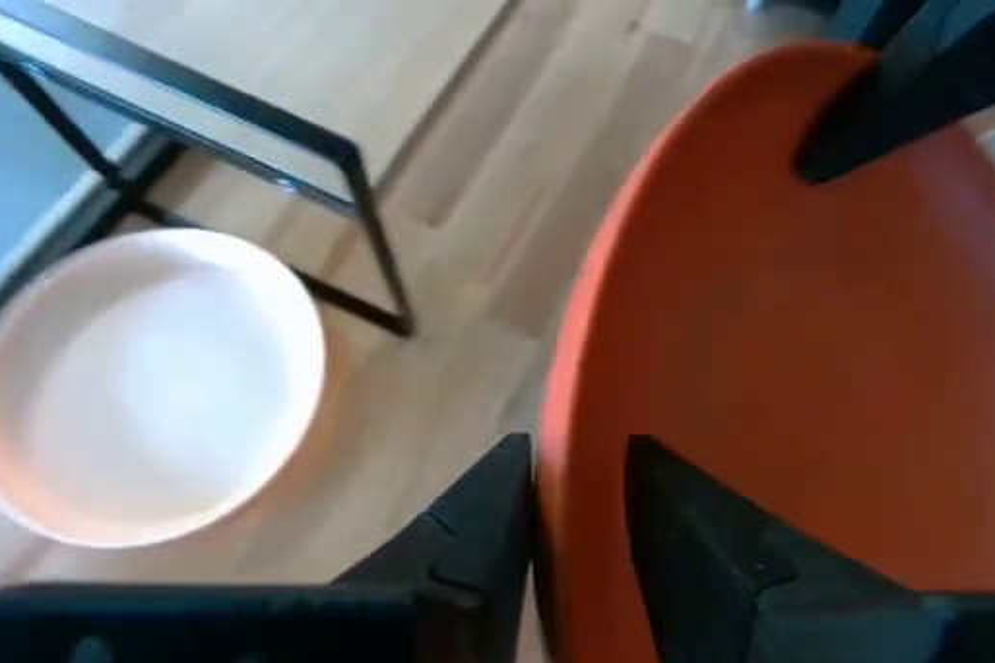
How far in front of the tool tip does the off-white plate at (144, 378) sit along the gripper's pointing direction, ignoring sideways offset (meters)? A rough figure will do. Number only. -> 0.24
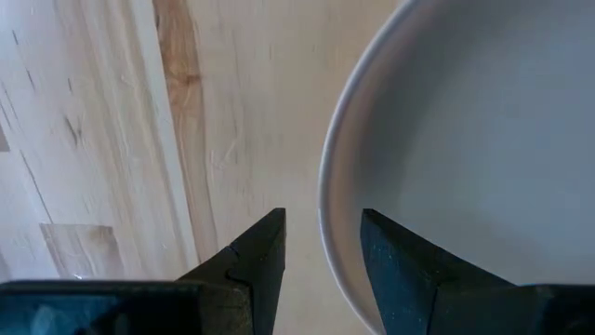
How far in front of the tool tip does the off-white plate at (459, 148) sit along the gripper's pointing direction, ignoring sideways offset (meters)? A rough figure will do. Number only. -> 0.02
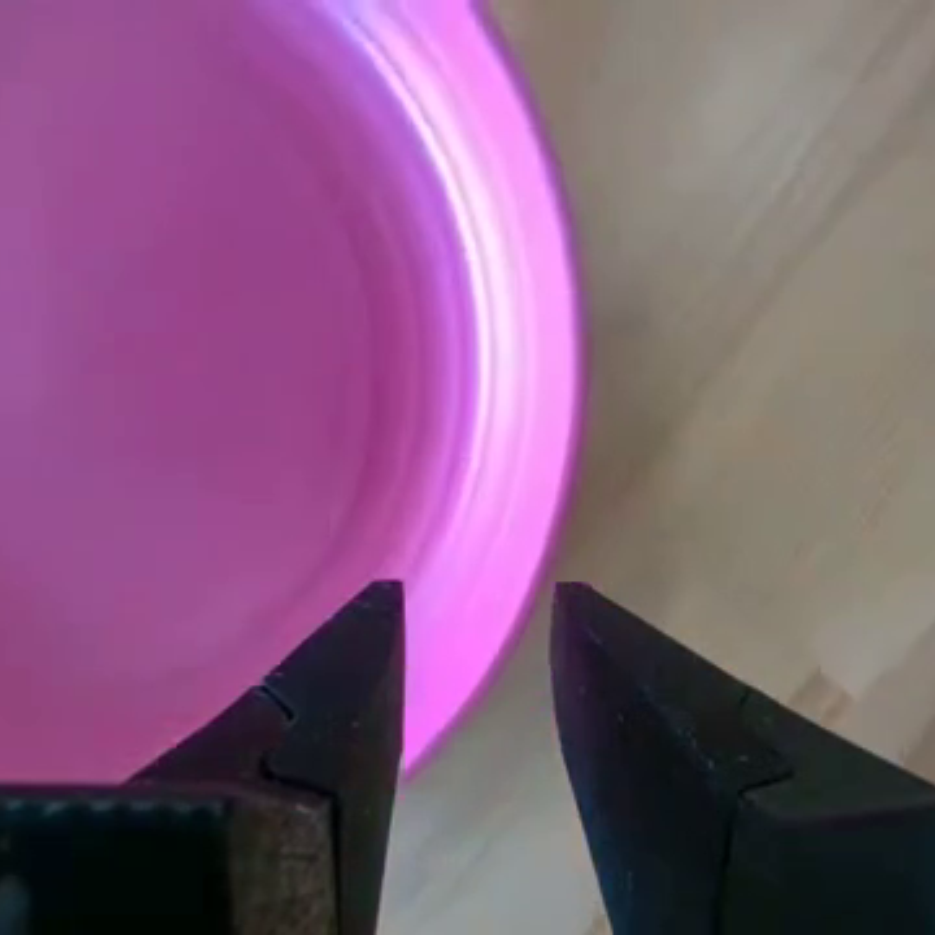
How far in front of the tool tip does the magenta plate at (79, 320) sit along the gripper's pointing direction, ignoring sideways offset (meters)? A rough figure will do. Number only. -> 0.06
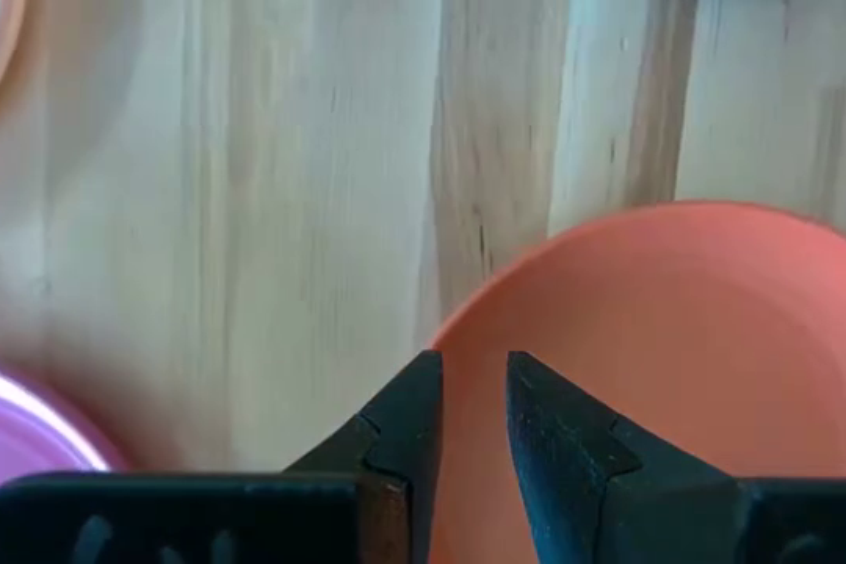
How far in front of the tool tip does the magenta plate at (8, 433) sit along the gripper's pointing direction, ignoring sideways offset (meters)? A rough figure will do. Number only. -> 0.05
